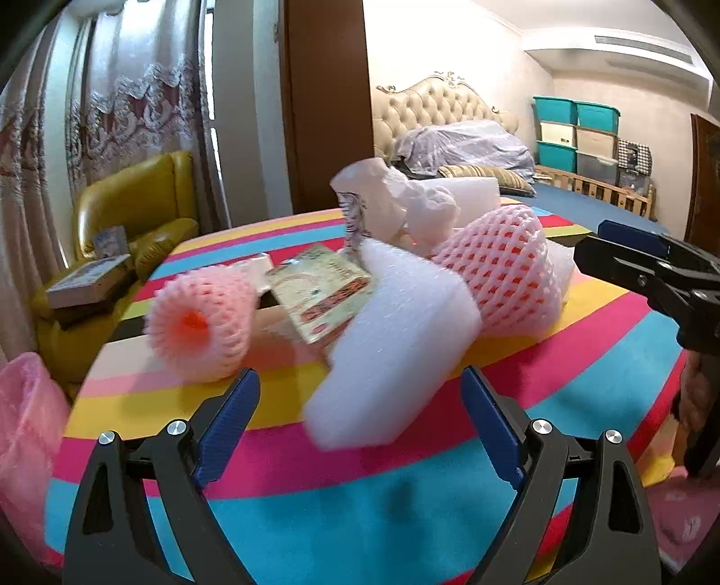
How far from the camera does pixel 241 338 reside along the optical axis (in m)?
0.166

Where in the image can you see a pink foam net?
[203, 329]

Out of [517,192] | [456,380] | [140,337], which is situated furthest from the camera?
[517,192]

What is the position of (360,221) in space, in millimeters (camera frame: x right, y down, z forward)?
(-2, -54, 192)

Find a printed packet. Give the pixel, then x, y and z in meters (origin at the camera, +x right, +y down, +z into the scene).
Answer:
(322, 293), at (-0.023, -0.002, 0.159)

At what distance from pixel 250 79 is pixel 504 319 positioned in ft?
5.446

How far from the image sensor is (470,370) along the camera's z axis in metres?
0.106

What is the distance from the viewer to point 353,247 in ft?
0.652

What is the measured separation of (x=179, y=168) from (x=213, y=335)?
151.8 centimetres

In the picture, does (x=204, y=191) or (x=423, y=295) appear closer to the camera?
(x=423, y=295)

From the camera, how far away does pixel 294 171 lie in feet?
2.352

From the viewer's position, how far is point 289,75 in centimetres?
56.5

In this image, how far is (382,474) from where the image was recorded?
0.115 meters

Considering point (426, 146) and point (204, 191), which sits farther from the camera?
point (426, 146)

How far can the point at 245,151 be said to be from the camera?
1.272 meters

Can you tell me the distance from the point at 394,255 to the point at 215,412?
3.96 inches

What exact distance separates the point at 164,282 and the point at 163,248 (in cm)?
61.4

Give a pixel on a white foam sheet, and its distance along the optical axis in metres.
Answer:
(396,356), 0.103 metres

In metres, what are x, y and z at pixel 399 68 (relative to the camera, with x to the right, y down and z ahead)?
(0.293, -1.815, 1.635)

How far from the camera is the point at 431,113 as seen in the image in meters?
1.853
